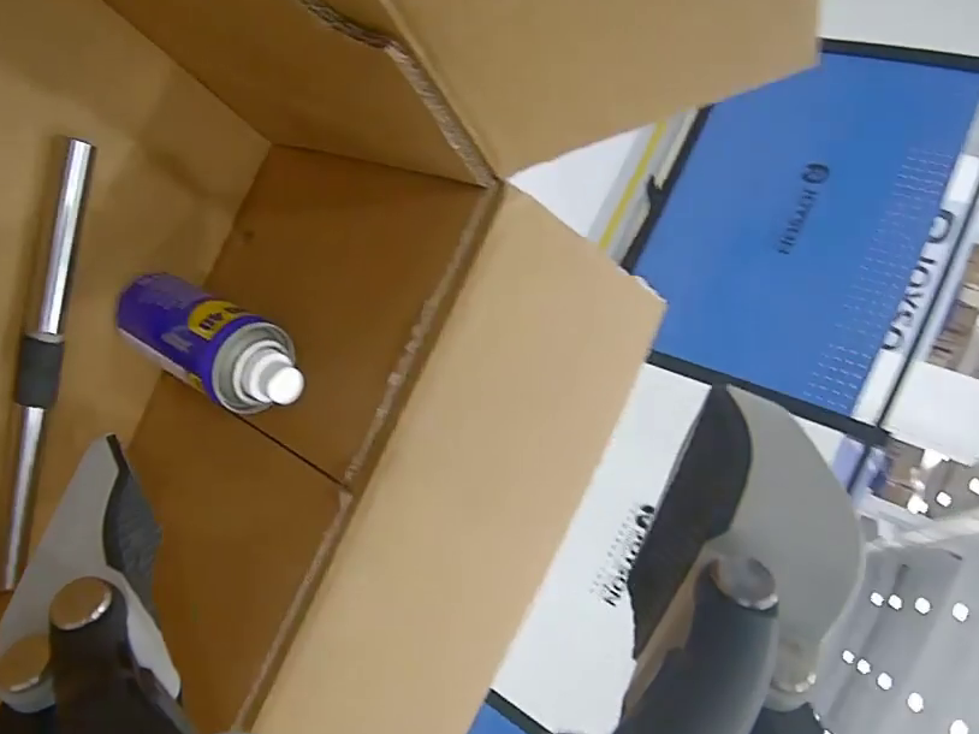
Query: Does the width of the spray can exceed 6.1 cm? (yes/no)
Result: No
